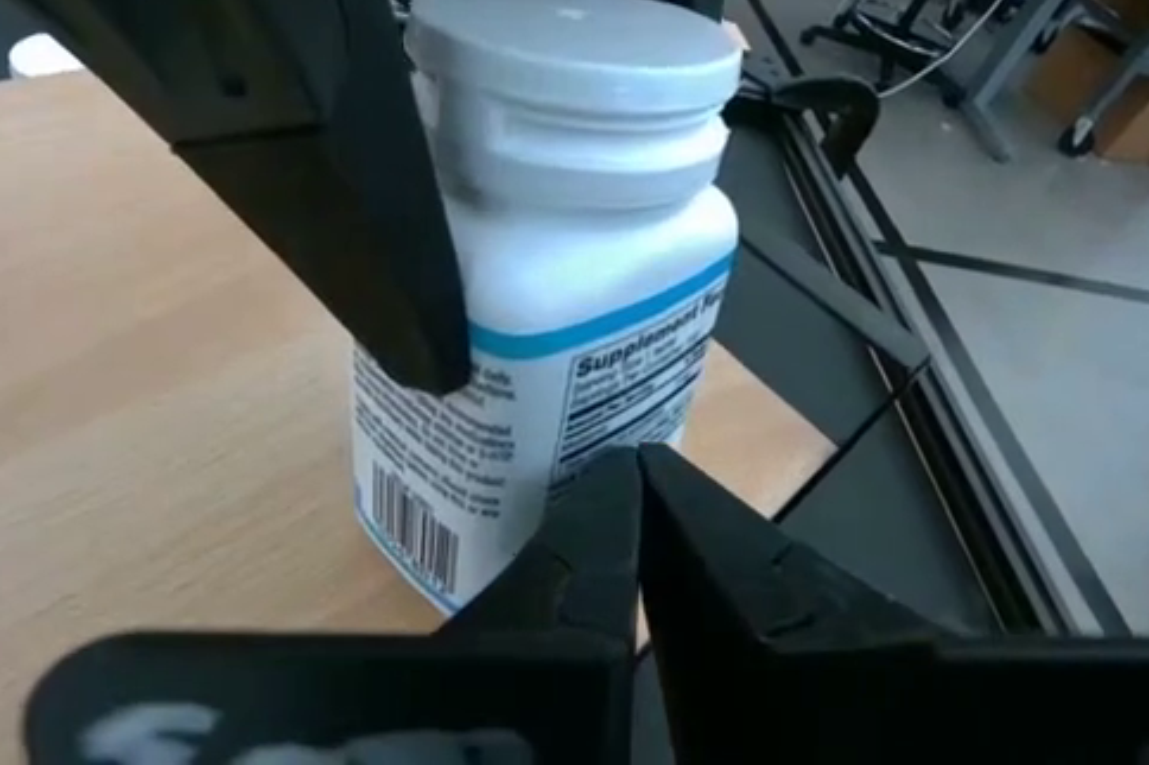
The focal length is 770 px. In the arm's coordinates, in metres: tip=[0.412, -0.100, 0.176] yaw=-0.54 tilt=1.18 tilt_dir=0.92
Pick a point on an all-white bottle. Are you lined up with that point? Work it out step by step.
All-white bottle: pixel (554, 269)
Where the gripper would land if it went straight down: (630, 469)
Offset right in the picture ~ -0.019 m
Offset up in the picture ~ -0.001 m
Picture right, in the arm's axes = (cos(yaw), sin(yaw)) = (cos(-0.54), sin(-0.54)) = (0.858, -0.514)
Picture up, in the arm's axes = (-sin(yaw), cos(yaw)) = (0.514, 0.858)
Move = offset right * picture right + offset up * picture up = -0.019 * (0.858, -0.514) + (-0.001) * (0.514, 0.858) = (-0.017, 0.009) m
Target = tip + move = (0.412, -0.100) + (-0.017, 0.009) = (0.395, -0.091) m
Length of the move = sqrt((-0.017)**2 + 0.009**2) = 0.019 m
Lined up (within 0.02 m)? 0.019 < 0.02, so yes
